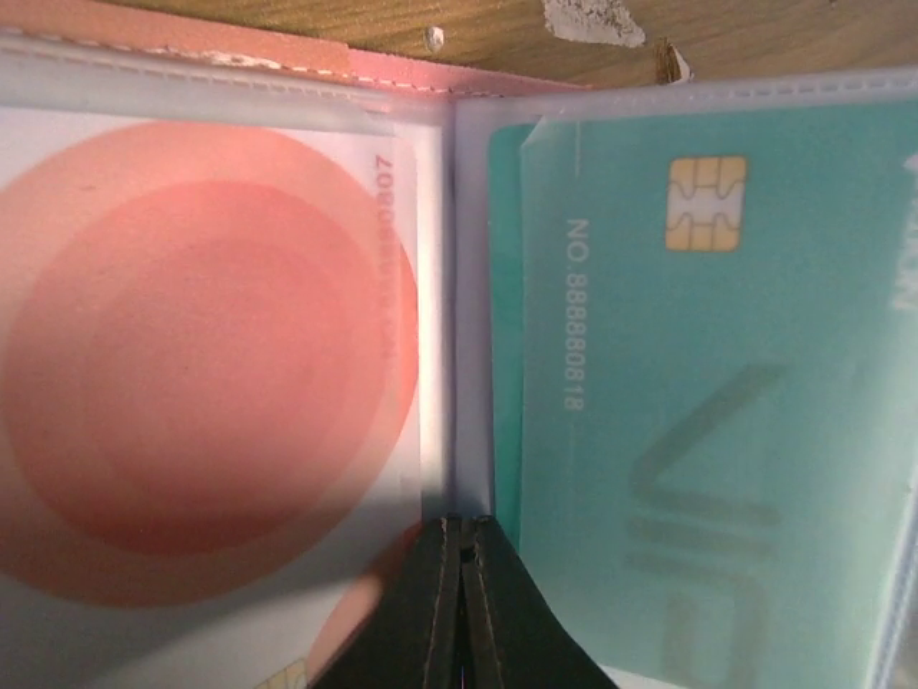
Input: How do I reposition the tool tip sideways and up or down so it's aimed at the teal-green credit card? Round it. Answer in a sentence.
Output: To line the gripper up with the teal-green credit card, it should move 3 cm right and 5 cm up.
